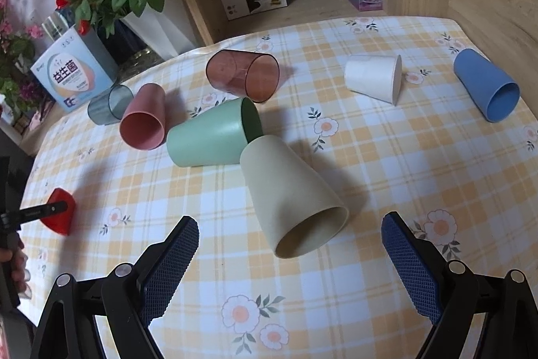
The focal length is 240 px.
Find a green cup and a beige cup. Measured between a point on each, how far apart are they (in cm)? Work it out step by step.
Green cup: pixel (213, 138), depth ≈ 24.5 cm
Beige cup: pixel (299, 213), depth ≈ 16.9 cm
Gap across the image ≈ 10.3 cm
Depth gap = 24.5 − 16.9 = 7.6 cm
Distance = √(gap across the image² + depth gap²) = √(10.3² + 7.6²) = 12.8 cm
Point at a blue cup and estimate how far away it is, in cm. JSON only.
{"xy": [492, 88], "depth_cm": 21.9}
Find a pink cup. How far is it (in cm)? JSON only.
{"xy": [141, 129], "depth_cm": 33.6}
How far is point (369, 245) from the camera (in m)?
0.210
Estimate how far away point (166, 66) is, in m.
0.457
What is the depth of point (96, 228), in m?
0.272
